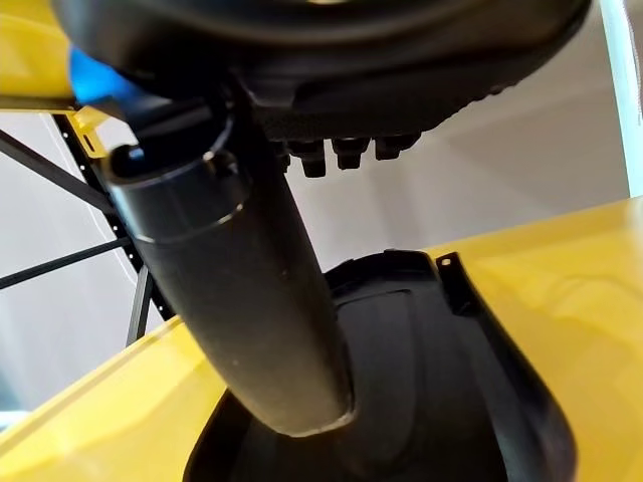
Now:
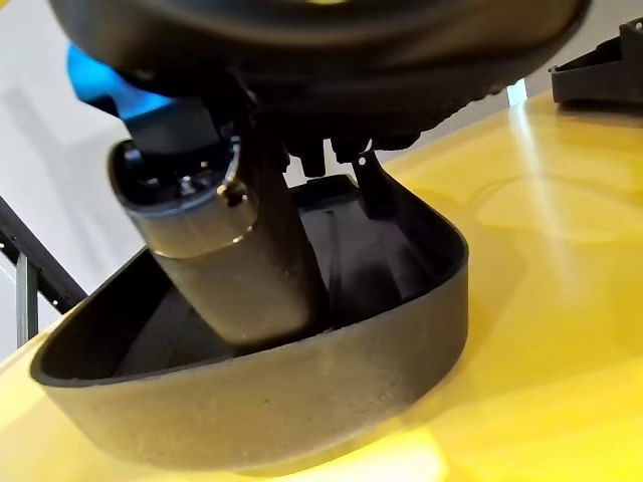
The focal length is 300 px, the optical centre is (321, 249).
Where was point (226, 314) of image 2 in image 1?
moved
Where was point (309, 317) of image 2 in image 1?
on the gripper
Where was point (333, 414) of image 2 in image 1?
out of view
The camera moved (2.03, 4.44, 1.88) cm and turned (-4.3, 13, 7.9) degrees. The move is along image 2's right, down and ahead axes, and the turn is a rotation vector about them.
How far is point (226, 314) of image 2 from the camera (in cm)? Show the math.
Match in image 1: it moved, so can't triangulate
Estimated depth ≈ 6.3 cm
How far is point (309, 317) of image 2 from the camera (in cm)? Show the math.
Match in image 1: it moves with the camera, so can't triangulate
Estimated depth ≈ 7.1 cm
